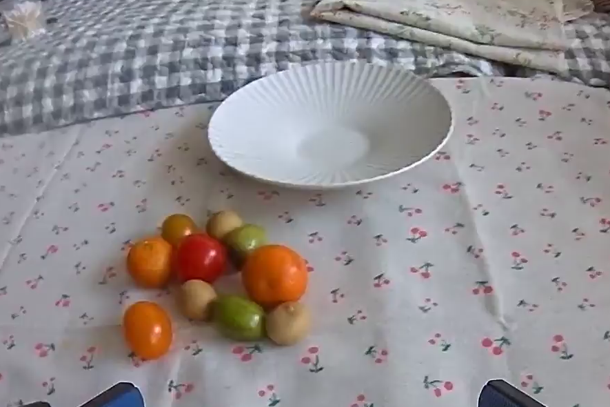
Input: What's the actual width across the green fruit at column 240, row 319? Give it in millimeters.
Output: 34
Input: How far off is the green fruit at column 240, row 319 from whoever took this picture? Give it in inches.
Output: 12.5
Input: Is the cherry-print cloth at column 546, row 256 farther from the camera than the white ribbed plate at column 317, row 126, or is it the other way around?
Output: white ribbed plate
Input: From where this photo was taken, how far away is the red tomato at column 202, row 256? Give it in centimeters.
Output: 35.0
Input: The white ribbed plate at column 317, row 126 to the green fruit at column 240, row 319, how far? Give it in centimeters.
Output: 26.2
